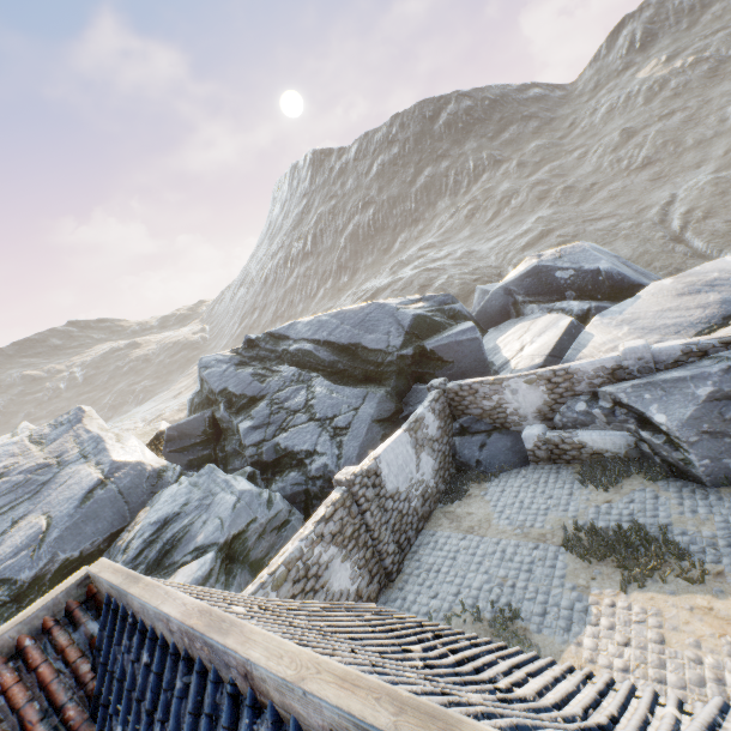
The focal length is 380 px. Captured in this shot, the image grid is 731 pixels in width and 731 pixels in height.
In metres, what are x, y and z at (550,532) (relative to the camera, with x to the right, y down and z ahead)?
(4.84, 4.35, 10.07)

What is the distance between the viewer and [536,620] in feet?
26.4

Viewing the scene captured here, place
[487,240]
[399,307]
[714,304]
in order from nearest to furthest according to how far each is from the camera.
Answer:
[714,304] → [399,307] → [487,240]

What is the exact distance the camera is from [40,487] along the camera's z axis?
587 inches

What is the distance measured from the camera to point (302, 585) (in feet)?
27.7

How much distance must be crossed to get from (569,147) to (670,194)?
33129mm

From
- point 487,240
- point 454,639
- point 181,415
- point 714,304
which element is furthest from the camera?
point 181,415

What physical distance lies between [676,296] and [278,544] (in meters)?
17.4

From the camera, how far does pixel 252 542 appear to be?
38.8 feet

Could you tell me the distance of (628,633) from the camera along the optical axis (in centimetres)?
717

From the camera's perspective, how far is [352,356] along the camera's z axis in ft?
60.0

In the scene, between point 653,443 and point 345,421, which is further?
point 345,421

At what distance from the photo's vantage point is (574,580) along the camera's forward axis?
8557 mm

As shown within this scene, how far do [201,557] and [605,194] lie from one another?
177ft

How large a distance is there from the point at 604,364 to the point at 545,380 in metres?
1.74

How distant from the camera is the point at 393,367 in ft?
55.7

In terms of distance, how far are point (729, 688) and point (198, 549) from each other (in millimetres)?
11687

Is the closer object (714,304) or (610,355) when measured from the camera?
(610,355)

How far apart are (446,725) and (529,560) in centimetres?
958

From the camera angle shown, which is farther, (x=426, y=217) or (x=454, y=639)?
(x=426, y=217)

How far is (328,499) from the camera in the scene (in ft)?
32.1

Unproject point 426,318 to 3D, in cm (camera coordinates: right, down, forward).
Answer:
(302, -238, 1901)

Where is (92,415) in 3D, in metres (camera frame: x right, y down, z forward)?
(-13.39, 2.42, 18.94)
